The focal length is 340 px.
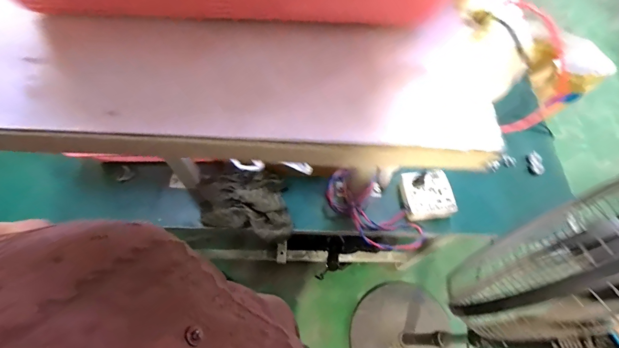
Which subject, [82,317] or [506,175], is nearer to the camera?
[82,317]

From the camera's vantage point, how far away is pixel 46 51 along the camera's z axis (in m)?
0.185

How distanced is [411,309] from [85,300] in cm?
118.1

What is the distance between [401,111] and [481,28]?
173mm

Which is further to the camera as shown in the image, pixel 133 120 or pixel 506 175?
pixel 506 175

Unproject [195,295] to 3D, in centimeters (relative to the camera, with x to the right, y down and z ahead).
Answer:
(-8.3, 8.8, 24.4)

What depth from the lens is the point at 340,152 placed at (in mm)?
173

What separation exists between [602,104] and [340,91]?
225.3 cm

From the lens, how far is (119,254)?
229mm

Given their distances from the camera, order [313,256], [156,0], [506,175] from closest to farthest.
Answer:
[156,0] < [506,175] < [313,256]

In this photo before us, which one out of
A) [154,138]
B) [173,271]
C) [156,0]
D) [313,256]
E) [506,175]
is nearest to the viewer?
[154,138]

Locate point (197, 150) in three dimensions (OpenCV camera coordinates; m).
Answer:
(-0.057, -0.012, 0.173)

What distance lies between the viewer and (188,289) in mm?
244

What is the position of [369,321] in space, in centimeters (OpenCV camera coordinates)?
(21.6, 53.1, 121.5)

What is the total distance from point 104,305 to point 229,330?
0.275 feet

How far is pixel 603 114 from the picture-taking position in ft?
5.741

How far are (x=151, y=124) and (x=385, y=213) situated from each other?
1.788 feet

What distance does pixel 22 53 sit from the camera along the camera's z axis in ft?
0.593

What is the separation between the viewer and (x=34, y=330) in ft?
0.548

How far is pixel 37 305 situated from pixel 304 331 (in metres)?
1.073

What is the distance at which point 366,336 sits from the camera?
1.202 metres

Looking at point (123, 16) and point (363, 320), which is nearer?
point (123, 16)

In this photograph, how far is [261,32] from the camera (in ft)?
0.656
